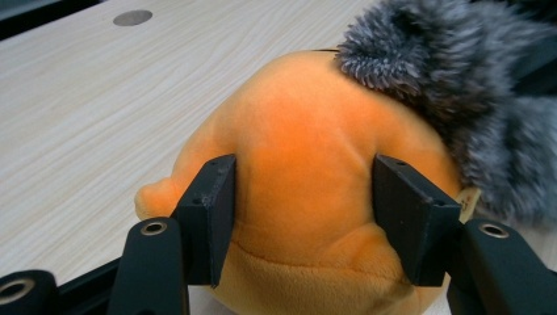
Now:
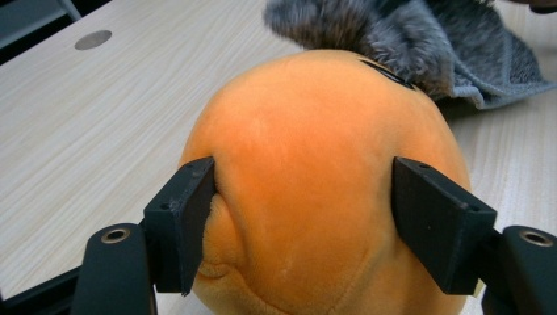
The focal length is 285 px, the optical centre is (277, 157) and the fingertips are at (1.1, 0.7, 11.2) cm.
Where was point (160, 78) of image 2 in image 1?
[201, 66]
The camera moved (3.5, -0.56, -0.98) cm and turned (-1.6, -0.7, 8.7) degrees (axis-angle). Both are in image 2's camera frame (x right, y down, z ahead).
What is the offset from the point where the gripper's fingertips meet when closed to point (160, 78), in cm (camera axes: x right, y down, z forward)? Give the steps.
Match in image 1: (201, 66)
Lens distortion: small
Corrected for the turn = (201, 66) rotated by (1.6, 0.7, -8.7) degrees = (191, 70)
Disparity in x = 191 - 160 = 31 px
Pixels from centre = 191 - 277 = -86 px
Depth = (focal length × move right - pixels from centre × move ahead) / disparity = (285 × 3.5 - (-86) × (-0.98)) / 31 = (997.5 - 84.28) / 31 = 913.22 / 31 = 29.5 cm
Right of the camera = (x - centre x) × depth / focal length = (160 - 277) × 29.5 / 285 = -12.1 cm
Down from the camera = (y - centre y) × depth / focal length = (78 - 157) × 29.5 / 285 = -8.2 cm
Offset = (right, down, depth) - fingertips = (-12.1, -8.2, 29.5) - (1.1, 0.7, 11.2) = (-13.2, -8.9, 18.3) cm
Would the fingertips close on that exact spot? no
